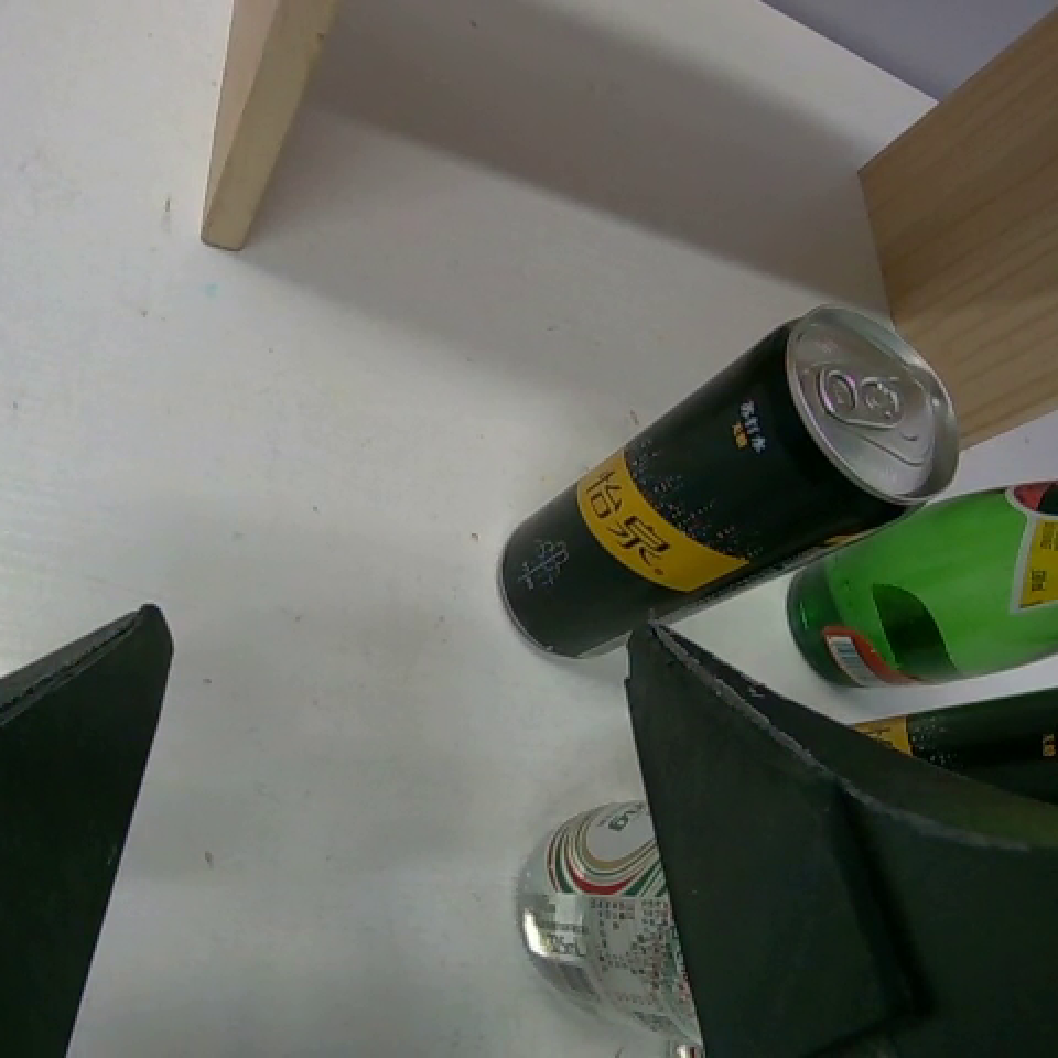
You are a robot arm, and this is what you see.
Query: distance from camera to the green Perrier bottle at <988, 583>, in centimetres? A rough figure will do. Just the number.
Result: 30
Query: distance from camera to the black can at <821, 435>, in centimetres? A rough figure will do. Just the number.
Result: 19
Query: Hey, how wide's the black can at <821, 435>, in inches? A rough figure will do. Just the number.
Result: 2
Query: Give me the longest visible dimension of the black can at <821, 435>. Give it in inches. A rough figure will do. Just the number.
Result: 6
